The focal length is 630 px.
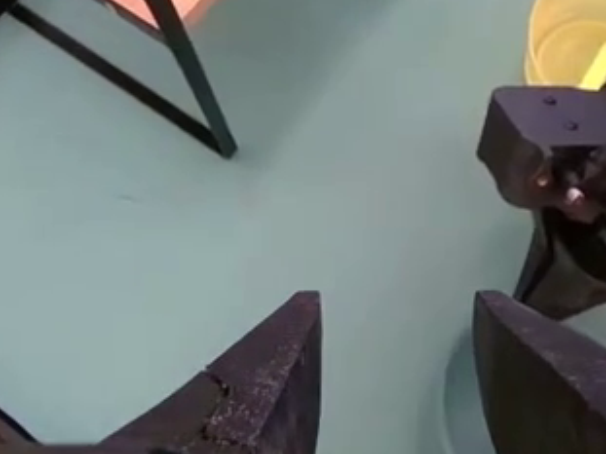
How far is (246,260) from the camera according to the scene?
1.325 ft

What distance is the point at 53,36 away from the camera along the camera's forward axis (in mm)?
456

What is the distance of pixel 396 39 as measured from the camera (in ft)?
1.444

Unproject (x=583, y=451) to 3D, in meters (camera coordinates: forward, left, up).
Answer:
(0.068, -0.031, -0.025)

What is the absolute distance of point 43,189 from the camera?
42.8cm

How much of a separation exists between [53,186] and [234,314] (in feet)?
0.496

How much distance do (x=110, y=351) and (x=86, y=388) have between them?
25 millimetres

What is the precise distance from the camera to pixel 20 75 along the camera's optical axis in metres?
0.453

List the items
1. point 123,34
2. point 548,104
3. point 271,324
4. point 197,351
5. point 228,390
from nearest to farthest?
point 228,390 < point 271,324 < point 548,104 < point 197,351 < point 123,34

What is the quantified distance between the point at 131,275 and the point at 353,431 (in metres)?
0.168

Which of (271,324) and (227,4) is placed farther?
(227,4)

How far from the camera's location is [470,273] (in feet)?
1.285

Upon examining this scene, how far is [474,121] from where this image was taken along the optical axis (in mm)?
419

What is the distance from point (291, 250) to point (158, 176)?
103 mm

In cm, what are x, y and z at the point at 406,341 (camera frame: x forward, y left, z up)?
(38.3, -6.3, -7.0)

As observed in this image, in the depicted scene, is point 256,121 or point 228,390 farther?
point 256,121

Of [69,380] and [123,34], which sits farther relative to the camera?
[123,34]

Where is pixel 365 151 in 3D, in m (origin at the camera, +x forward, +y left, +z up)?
(0.419, -0.042, 0.051)

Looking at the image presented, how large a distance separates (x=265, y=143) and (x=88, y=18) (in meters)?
0.166

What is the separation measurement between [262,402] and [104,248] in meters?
0.366

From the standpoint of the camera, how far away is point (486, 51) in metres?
0.433

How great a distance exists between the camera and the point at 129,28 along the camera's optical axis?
1.500 feet

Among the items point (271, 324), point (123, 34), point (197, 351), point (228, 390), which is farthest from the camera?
point (123, 34)
